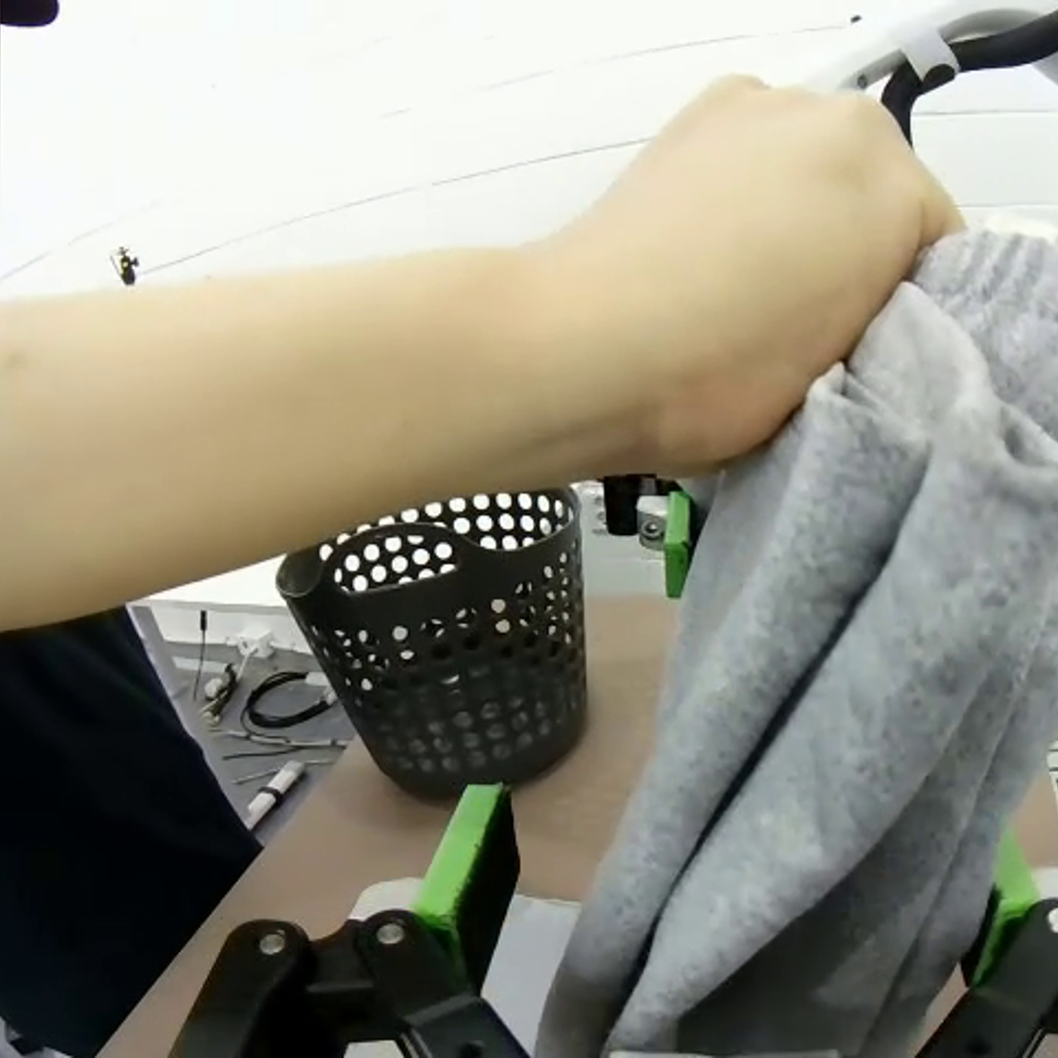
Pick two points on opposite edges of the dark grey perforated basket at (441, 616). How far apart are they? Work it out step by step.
Actual span ≈ 19.4 cm
Edges: (328, 672), (582, 620)
Apparent span = √((582 − 328)² + (672 − 620)²) = 259 px
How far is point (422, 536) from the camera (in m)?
0.713
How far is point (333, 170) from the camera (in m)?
1.757
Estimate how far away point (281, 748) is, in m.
2.094
